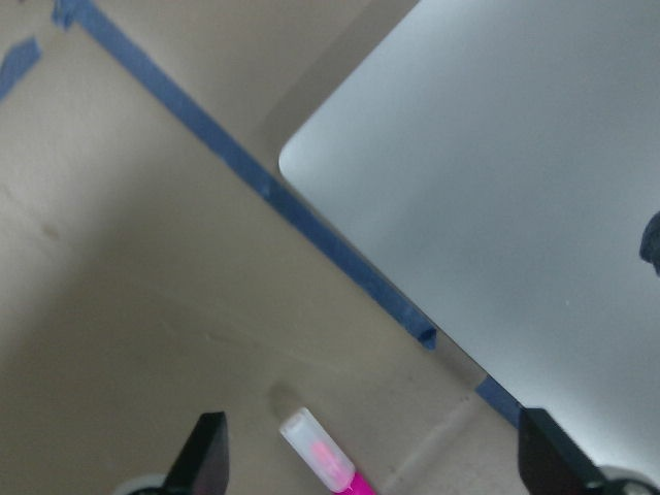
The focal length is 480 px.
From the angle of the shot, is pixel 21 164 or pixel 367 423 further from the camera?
pixel 367 423

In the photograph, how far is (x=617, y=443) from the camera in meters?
0.235

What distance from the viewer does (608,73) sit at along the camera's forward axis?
8.34 inches

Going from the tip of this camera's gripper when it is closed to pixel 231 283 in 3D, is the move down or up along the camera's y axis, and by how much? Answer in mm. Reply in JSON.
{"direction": "up", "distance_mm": 43}

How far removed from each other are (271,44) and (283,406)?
0.521ft

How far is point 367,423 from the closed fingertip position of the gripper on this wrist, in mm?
69

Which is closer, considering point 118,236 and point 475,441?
point 118,236

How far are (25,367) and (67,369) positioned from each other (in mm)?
17

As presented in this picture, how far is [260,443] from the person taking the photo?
0.720ft

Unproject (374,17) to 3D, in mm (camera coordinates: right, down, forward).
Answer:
(18, -99, 204)

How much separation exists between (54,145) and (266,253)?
9.6 cm

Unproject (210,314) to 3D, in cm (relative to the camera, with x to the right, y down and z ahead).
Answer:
(-5.3, 2.8, 21.0)

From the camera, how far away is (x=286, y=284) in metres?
0.212

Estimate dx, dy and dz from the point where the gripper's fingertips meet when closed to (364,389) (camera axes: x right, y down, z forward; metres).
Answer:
(0.002, 0.008, 0.062)

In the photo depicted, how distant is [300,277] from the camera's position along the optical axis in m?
0.213

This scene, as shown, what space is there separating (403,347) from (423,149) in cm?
9.0

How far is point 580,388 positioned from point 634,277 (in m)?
0.058

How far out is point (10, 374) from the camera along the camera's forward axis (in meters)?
0.203

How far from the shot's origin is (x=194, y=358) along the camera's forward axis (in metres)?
0.211

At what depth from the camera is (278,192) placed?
207 millimetres

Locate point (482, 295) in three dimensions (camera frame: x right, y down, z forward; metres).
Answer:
(0.068, 0.021, 0.218)

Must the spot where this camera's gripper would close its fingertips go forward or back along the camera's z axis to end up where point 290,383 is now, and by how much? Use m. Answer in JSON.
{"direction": "forward", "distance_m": 0.058}

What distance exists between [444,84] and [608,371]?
15.7 centimetres

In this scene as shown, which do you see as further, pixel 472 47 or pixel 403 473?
pixel 403 473

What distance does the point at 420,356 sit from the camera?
22.4 centimetres
